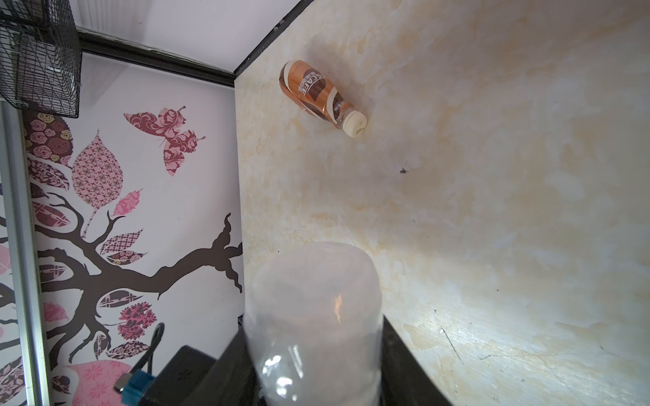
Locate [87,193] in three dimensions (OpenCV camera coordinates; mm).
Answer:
(-533, 1, 531)

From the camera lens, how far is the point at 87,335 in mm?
533

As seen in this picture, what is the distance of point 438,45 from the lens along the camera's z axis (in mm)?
249

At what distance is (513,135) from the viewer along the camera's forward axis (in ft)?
0.676

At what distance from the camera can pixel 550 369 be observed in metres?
0.196

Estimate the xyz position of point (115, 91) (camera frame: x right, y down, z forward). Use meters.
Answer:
(-0.493, -0.233, 0.561)

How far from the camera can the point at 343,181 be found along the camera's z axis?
1.208 ft

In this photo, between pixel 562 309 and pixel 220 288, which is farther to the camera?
pixel 220 288

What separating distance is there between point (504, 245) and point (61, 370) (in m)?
0.859

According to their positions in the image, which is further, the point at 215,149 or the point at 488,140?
the point at 215,149

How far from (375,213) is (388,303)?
118 millimetres

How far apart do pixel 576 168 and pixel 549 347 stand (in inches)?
5.64

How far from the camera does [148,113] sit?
1.984 feet

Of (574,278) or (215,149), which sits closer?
(574,278)

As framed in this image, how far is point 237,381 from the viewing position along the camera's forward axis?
0.212 feet

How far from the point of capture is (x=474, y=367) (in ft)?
0.785

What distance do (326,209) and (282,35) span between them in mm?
359
